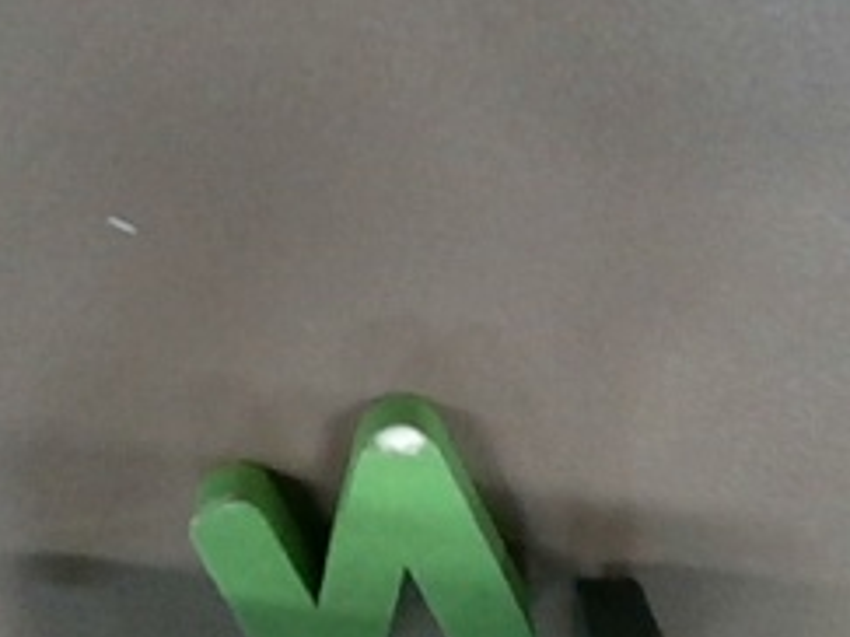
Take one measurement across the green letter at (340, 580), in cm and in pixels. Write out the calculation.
True span ≈ 3.1 cm
Edges: (239, 622), (491, 518)
Span in the image = √((491 − 239)² + (622 − 518)²) = 273 px
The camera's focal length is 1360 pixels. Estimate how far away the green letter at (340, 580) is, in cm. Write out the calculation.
Depth = focal length × true span ÷ span in the image = 1360 × 3.1 ÷ 273 = 15.4 cm
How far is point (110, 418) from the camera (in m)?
0.153
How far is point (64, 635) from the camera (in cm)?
16.2
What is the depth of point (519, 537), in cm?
15.3
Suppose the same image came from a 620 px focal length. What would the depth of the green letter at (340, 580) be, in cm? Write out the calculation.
Depth = focal length × true span ÷ span in the image = 620 × 3.1 ÷ 273 = 7.0 cm
